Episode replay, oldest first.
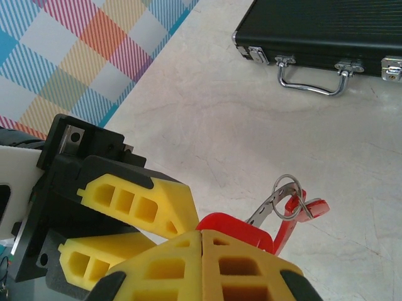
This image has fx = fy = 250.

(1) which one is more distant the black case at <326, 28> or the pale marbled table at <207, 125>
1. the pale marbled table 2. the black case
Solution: 1.
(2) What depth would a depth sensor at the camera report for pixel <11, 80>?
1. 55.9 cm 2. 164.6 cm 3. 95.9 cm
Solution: 1.
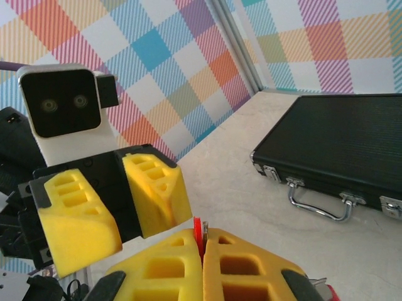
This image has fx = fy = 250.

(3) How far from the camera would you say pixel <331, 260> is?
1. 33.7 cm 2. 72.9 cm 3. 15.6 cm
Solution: 1.
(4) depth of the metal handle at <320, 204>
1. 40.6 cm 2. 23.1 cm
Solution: 1.
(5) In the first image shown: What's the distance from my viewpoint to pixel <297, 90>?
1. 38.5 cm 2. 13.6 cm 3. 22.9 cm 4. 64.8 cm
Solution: 1.
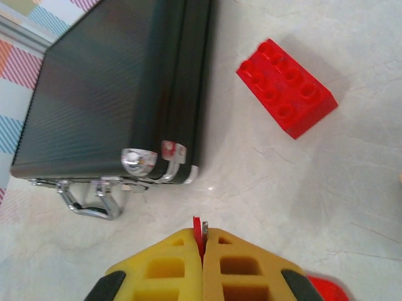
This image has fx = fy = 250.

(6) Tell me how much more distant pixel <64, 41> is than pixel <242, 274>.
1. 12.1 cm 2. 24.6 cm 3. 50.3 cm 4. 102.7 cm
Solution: 2.
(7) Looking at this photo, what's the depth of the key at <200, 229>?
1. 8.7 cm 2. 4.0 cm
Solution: 1.
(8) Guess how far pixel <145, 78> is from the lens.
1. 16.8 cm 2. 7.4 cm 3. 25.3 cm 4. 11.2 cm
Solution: 1.
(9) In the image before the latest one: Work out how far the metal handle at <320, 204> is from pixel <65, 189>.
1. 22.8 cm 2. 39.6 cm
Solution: 2.
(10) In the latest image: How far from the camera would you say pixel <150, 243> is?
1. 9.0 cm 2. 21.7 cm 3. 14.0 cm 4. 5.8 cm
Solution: 2.
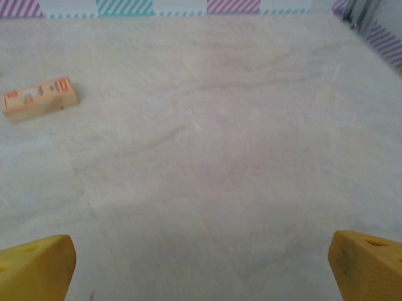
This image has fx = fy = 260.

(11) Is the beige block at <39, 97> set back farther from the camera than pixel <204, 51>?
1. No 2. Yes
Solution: 1.
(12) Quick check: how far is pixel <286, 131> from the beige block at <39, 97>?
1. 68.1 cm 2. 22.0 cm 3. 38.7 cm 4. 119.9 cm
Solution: 2.
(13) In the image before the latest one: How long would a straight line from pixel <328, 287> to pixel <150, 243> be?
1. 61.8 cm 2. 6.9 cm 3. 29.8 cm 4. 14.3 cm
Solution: 4.
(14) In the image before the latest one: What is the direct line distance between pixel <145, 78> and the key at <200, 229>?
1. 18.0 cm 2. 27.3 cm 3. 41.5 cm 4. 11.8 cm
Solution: 4.
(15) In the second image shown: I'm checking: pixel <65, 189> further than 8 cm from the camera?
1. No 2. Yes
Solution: 2.
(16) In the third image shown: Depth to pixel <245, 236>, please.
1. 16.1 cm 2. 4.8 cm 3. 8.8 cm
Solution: 1.
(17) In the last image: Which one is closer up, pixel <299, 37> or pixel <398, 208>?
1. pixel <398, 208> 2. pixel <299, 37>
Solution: 1.
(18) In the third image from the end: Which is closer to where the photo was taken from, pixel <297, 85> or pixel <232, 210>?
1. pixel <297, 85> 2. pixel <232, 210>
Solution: 2.
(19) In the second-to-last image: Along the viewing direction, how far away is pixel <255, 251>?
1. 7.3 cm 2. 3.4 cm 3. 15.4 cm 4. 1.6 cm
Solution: 1.
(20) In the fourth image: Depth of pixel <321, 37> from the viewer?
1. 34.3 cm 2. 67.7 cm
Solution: 1.
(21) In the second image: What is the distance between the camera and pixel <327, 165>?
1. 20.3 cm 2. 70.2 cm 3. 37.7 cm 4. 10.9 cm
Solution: 3.
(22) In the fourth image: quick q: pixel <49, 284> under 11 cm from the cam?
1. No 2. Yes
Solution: 2.
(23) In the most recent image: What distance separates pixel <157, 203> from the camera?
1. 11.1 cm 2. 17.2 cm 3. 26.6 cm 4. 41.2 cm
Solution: 2.
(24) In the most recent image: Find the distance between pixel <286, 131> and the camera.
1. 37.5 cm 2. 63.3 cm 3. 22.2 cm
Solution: 3.
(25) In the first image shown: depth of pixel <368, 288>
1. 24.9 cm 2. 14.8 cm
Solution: 1.
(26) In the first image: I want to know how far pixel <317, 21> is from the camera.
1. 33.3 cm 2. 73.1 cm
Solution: 1.
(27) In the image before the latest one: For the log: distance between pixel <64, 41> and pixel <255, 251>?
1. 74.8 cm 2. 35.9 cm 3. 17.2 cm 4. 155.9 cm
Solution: 2.
